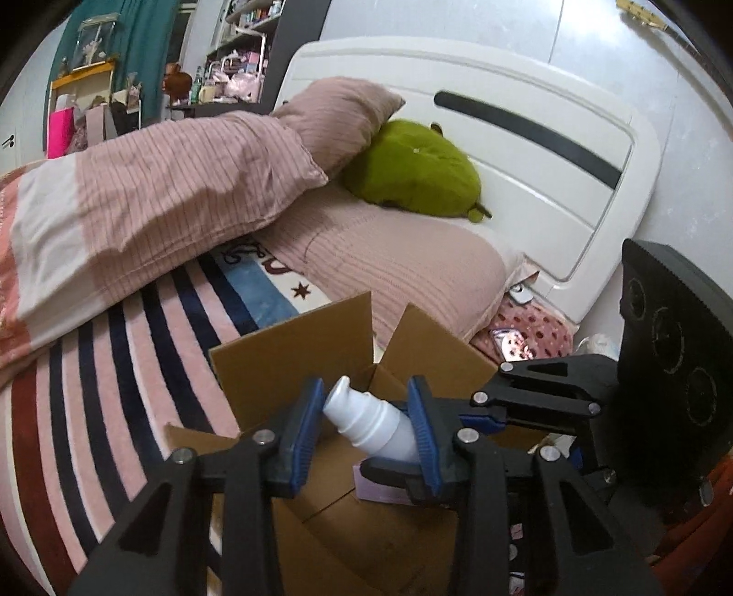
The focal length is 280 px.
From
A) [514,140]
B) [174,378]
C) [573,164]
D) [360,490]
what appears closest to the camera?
[360,490]

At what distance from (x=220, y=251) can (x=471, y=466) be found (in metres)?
0.568

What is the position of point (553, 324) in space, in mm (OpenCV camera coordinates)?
(408, 31, 513)

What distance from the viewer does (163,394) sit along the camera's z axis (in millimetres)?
267

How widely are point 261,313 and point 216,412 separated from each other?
178mm

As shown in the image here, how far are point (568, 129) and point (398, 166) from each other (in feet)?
1.398

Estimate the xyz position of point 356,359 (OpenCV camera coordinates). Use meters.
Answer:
(-0.008, 0.041, 0.234)

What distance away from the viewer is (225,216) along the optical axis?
40.8 cm

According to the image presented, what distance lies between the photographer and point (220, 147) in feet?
1.219

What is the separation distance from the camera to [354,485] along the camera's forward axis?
24.8 cm

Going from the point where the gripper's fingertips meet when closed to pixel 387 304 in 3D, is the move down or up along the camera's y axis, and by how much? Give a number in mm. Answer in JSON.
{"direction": "up", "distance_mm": 44}

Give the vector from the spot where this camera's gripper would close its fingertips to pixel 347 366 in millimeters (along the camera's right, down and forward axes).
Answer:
(-14, 12, 99)

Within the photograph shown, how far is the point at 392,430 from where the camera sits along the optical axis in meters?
0.102

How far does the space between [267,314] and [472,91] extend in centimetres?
73.2

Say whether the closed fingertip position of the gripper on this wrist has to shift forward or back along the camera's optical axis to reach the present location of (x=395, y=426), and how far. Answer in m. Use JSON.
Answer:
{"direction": "back", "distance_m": 0.027}

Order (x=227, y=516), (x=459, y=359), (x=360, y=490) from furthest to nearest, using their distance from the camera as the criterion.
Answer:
1. (x=360, y=490)
2. (x=459, y=359)
3. (x=227, y=516)

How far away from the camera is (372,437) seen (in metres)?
0.100

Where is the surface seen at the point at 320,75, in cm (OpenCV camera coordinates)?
(-18.4, -96.1, 84.0)

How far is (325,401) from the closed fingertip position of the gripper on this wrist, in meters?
0.026

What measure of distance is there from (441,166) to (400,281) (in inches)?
12.08

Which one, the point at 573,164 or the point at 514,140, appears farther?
the point at 514,140

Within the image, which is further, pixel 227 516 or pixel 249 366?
pixel 249 366

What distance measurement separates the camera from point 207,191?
0.362m

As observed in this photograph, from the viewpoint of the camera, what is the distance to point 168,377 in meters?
0.287

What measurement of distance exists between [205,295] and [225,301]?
0.141 ft

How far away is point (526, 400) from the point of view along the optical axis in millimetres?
111
